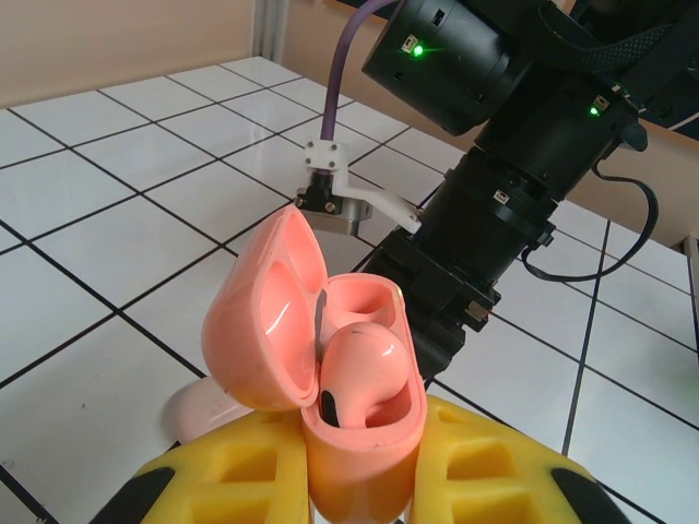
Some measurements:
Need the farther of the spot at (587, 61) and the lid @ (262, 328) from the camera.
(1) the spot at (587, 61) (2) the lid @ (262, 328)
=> (1)
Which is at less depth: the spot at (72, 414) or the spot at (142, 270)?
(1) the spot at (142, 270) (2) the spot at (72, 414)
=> (2)
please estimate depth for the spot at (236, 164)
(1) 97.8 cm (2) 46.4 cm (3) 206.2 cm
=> (2)
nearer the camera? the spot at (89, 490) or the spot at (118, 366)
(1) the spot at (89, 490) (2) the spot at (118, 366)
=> (1)
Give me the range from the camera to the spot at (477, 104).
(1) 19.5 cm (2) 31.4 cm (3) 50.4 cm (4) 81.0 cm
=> (1)
